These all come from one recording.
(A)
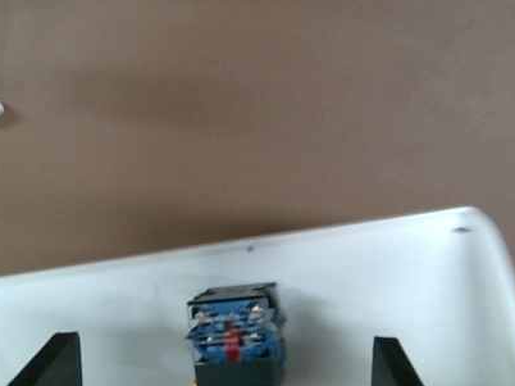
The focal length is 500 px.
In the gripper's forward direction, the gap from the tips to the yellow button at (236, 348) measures 3.1cm.
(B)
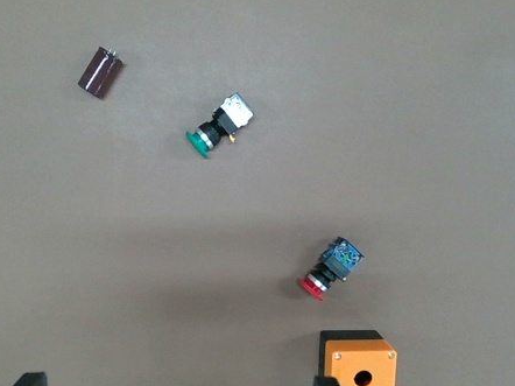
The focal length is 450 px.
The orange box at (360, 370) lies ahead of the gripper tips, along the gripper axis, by 35.2cm.
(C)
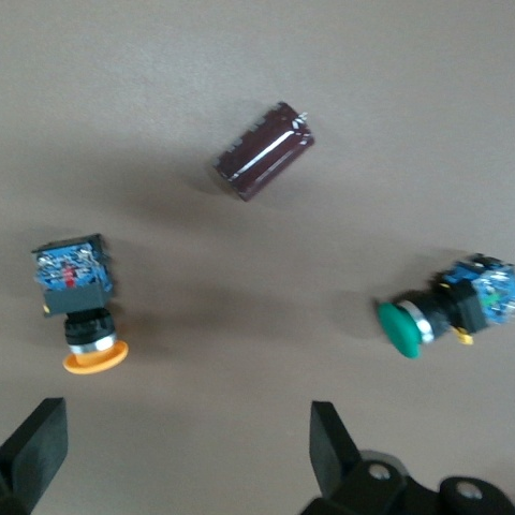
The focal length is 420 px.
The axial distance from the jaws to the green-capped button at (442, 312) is 8.9cm.
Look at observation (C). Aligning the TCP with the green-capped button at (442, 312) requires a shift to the right.
